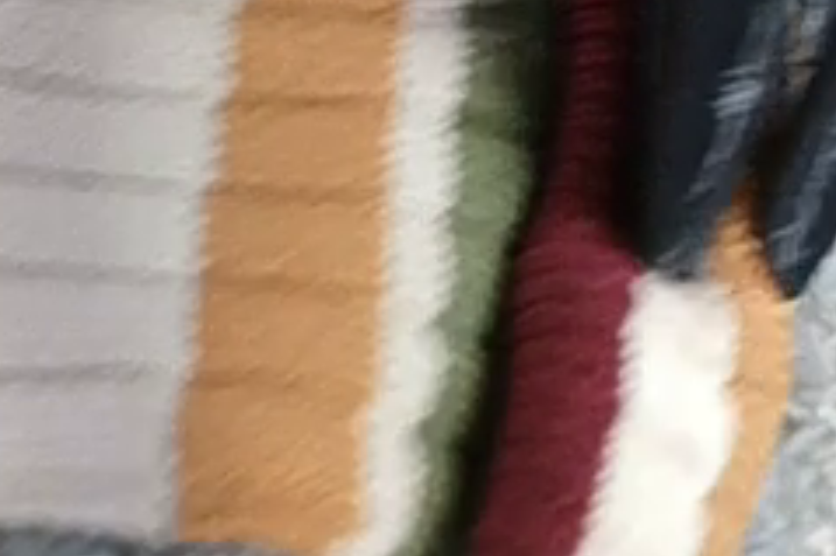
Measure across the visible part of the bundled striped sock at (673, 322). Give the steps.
Physical size ≈ 2.9 cm
Opposite edges: (513, 298), (793, 341)
Size in the image = √((793 - 513)² + (341 - 298)²) = 283 px
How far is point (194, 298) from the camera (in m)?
0.113
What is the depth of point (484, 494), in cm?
11.0
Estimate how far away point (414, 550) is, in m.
0.114
